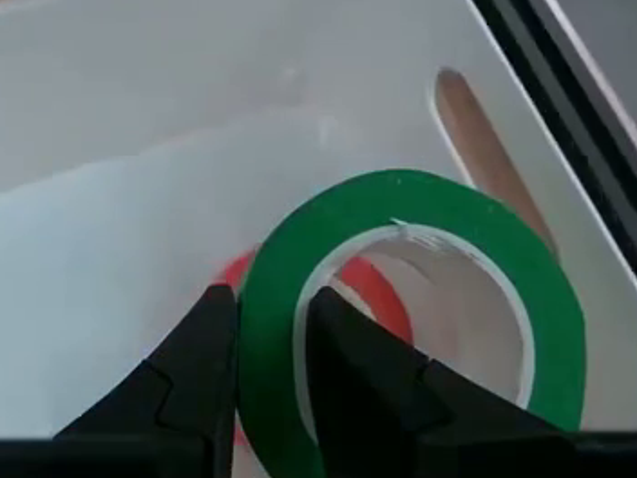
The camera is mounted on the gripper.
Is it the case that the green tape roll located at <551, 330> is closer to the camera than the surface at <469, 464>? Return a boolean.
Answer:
false
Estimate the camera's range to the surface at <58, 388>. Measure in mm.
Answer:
The camera is 174 mm from the surface at <58, 388>.
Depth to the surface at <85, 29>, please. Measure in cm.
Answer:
I'd estimate 13.8 cm.
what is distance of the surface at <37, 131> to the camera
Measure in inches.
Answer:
About 6.4 in from the camera.
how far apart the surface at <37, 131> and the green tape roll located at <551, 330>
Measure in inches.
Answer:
approx 5.6 in
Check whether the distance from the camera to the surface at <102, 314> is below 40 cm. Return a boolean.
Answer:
true
